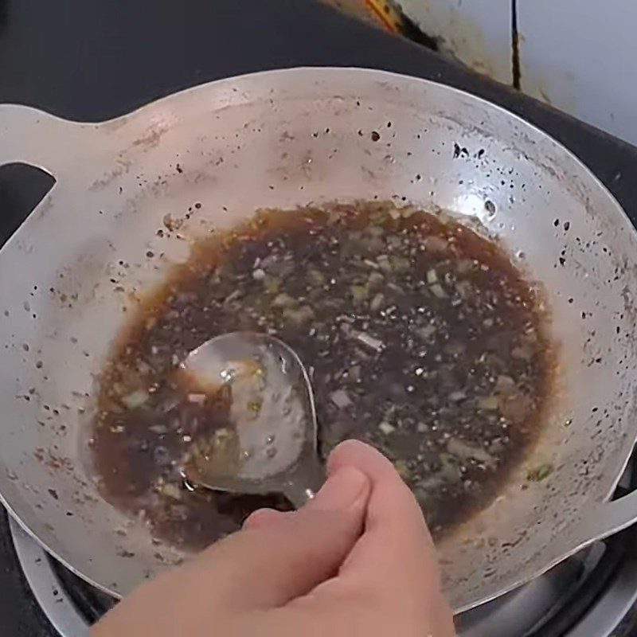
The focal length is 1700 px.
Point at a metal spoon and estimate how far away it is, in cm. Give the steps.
Pixel: (257, 418)
Edge pixels: (235, 332), (297, 507)
Apparent span = √((297 − 235)² + (507 − 332)²) = 186 px
Actual span ≈ 6.3 cm
Depth = focal length × actual span ÷ apparent span = 1700 × 6.3 ÷ 186 = 57.6 cm
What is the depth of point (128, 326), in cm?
61.9
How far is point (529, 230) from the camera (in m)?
0.620
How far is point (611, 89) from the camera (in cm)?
63.3
